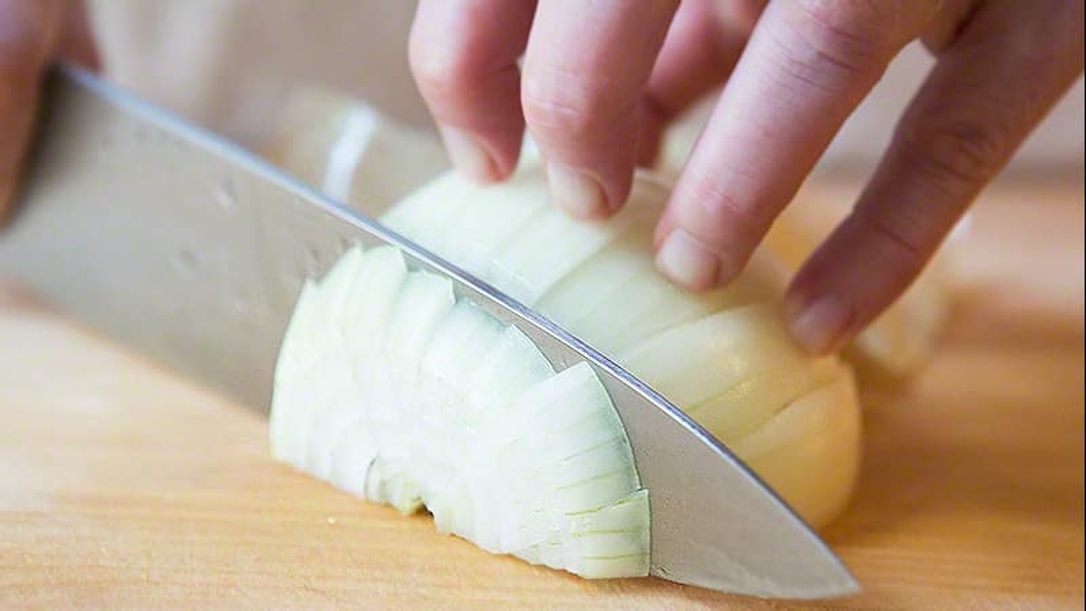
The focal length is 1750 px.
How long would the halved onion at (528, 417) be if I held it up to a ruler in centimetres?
9.0 cm.
